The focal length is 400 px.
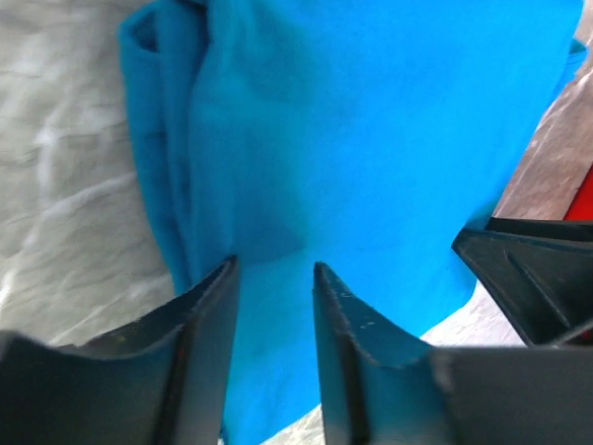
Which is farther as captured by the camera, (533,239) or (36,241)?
(533,239)

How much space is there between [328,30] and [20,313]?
0.430 feet

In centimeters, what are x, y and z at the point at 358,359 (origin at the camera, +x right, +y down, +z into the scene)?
(1.0, 2.2, 6.4)

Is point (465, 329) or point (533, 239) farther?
point (465, 329)

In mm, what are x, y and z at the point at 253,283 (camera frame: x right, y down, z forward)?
(-16, 23, 151)

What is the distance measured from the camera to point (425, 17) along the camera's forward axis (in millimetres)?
131

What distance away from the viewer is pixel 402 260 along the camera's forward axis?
20.7 cm

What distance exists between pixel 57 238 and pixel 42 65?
2.05 inches

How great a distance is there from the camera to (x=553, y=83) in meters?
0.210

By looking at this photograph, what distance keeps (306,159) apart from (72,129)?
7.1 cm

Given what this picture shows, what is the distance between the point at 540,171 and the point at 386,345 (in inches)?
12.35

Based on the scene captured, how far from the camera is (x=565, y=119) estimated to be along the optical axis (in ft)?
0.993

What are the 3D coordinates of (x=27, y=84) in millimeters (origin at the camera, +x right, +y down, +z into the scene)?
(-70, -36, 102)

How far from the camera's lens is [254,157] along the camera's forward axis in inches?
4.78

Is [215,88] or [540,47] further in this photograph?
[540,47]

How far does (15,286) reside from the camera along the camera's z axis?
12.3 centimetres

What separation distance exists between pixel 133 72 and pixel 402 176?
0.376 feet

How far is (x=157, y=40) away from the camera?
96 millimetres

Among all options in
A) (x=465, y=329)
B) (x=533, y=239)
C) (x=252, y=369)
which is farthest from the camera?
(x=465, y=329)

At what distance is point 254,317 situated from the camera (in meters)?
0.158

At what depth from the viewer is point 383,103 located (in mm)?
142

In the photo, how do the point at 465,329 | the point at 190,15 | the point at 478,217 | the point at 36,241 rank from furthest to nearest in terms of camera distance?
the point at 465,329, the point at 478,217, the point at 36,241, the point at 190,15

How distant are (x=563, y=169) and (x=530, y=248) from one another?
0.577 feet
